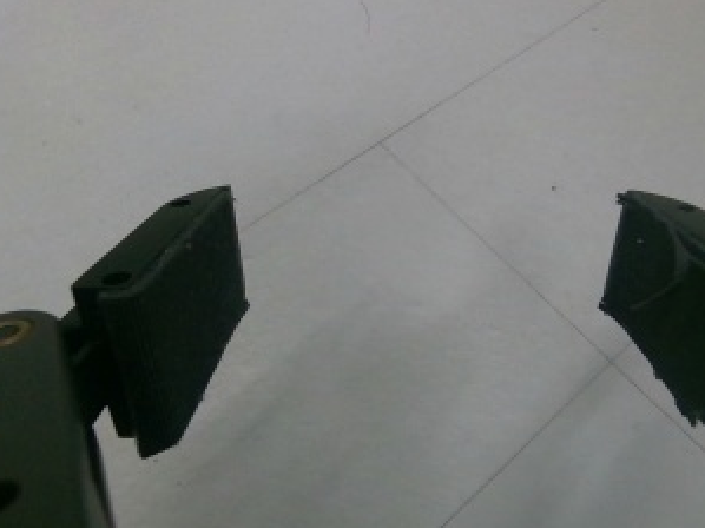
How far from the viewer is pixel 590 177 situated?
0.151m

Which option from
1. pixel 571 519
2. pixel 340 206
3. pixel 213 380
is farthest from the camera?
pixel 340 206

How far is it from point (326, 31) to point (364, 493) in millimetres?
156

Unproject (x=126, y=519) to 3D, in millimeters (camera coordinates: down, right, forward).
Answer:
(56, -49, 114)

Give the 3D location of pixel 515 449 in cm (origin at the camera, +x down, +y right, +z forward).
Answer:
(4.3, 3.8, 11.6)

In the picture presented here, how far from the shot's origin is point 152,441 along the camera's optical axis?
0.265 ft

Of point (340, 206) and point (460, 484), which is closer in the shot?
point (460, 484)

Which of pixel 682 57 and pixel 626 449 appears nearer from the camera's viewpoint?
pixel 626 449

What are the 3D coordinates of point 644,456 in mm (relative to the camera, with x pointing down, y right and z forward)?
(45, 68, 113)

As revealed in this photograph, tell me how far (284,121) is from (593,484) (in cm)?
13.5

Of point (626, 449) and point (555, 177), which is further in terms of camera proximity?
point (555, 177)

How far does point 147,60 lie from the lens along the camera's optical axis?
186 millimetres

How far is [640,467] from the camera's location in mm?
112

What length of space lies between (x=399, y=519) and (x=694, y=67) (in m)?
0.177

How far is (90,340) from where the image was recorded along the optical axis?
76 millimetres

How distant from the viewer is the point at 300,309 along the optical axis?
0.136 meters

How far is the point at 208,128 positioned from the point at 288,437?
0.102m

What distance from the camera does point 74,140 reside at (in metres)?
0.169

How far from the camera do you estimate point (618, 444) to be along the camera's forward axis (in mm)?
114

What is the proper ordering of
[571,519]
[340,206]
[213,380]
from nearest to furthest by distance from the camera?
[571,519], [213,380], [340,206]

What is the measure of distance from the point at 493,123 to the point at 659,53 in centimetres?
7.1

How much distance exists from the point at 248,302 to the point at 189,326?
0.164 ft

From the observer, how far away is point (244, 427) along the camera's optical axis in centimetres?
12.2
